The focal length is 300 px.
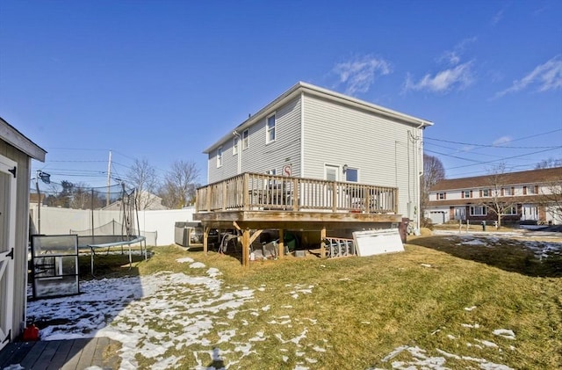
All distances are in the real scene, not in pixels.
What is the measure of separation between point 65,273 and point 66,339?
9.19 feet

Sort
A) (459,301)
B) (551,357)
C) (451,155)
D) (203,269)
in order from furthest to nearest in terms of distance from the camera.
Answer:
(451,155) > (203,269) > (459,301) > (551,357)

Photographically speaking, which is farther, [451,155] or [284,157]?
[451,155]

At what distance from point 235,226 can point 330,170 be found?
18.9 ft

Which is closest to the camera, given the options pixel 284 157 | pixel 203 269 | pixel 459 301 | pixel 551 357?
pixel 551 357

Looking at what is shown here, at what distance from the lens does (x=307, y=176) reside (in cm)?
1166

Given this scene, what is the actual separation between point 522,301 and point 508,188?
38356mm

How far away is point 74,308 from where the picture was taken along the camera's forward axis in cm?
505

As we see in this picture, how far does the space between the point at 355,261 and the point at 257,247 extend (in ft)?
10.8

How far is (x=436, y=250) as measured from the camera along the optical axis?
373 inches

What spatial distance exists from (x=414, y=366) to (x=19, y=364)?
4082mm

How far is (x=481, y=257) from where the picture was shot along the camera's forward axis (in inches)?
327

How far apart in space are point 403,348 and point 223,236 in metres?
8.31

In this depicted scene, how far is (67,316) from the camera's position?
15.1 feet

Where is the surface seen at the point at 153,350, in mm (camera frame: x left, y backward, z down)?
(1491, -3490, 1926)

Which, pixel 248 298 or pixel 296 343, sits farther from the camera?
pixel 248 298

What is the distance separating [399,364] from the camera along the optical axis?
3.21 m

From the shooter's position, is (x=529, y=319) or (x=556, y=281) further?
(x=556, y=281)

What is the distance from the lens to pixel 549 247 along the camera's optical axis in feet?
31.9

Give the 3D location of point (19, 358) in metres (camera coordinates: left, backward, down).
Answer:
(2.79, -3.19, 1.85)

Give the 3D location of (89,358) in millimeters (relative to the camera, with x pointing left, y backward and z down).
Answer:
(2089, -3258, 1884)

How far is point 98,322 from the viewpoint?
434 centimetres

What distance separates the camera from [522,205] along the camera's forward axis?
110ft
